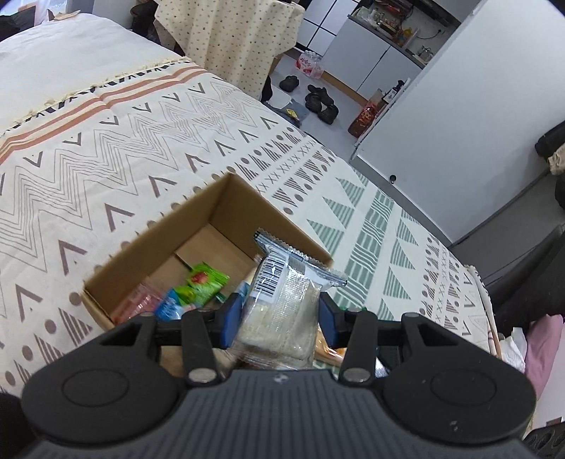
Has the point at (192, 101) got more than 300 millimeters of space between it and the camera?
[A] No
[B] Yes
B
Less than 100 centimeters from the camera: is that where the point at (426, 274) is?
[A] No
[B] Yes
B
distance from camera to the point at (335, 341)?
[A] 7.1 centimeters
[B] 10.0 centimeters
B
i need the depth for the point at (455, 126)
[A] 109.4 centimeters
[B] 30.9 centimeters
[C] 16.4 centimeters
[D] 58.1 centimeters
A
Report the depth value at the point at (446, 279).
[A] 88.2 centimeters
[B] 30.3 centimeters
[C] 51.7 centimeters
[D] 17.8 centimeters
C
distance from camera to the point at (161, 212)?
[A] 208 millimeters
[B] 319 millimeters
B
